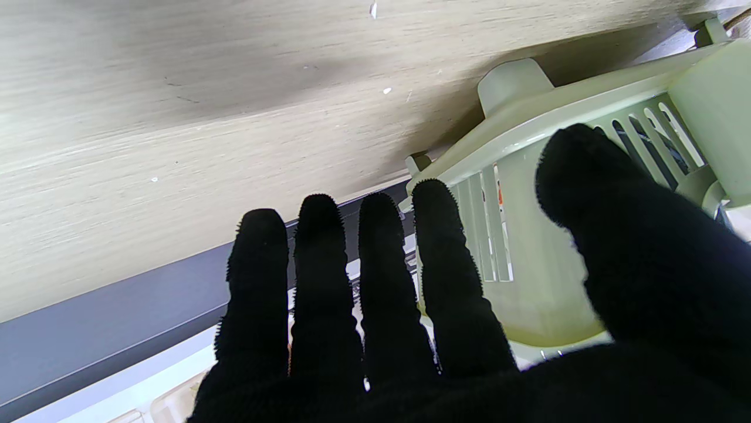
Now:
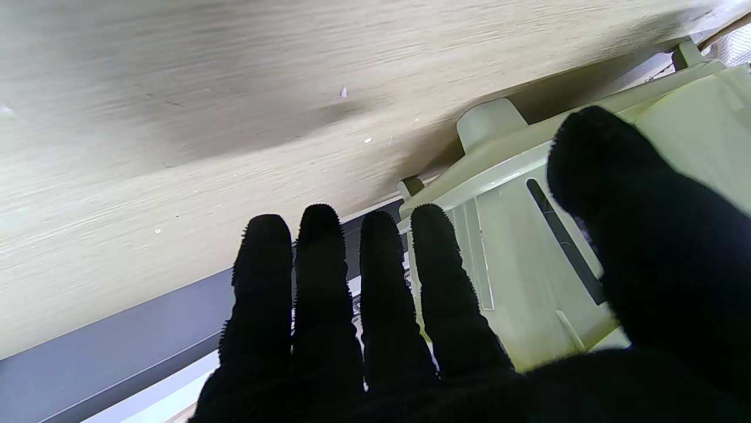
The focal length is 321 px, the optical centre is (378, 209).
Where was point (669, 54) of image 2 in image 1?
[692, 33]
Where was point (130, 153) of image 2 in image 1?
[128, 53]
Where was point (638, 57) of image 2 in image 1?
[666, 29]
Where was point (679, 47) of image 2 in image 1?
[705, 25]
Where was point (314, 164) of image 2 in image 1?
[327, 114]
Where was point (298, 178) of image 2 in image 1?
[308, 132]
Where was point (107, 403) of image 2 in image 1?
[96, 377]
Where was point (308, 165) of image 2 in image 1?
[321, 114]
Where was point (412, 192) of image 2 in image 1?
[420, 167]
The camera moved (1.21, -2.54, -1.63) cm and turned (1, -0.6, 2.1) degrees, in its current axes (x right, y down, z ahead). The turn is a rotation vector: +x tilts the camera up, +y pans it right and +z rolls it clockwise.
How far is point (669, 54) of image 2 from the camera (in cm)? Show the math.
Same point in image 1: (692, 33)
Lens distortion: too large to triangulate
Depth by eye ≈ 39.3 cm
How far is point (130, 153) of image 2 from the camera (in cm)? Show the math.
Same point in image 1: (128, 53)
Lens distortion: small
Without the rotation = (128, 53) rotated by (-1, 0.6, -2.1) degrees = (130, 70)
Disparity in y = 70 - 153 = -83 px
Pixels from centre = 70 - 209 = -139 px
Depth = (focal length · move down - pixels from centre · move ahead) / disparity = (321 · (-2.54) - (-139) · (-1.63)) / (-83) = (-815.34 - 226.57) / (-83) = -1041.91 / (-83) = 12.6 cm
